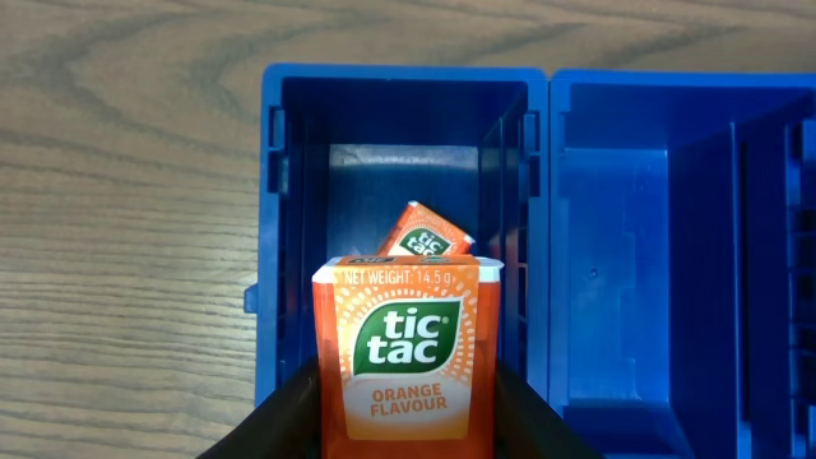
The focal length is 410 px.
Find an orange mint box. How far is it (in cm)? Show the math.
Position in the image: (406, 307)
Edges: (319, 357), (495, 357)
Span in the image = 495 - 319 = 176 px
True span ≈ 3.5 cm
Distance = focal length · true span / span in the image = 410 · 3.5 / 176 = 8.2 cm
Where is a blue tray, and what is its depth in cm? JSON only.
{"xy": [621, 179], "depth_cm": 21.9}
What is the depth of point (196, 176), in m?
0.221
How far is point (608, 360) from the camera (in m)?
0.214
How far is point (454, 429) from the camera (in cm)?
8.0
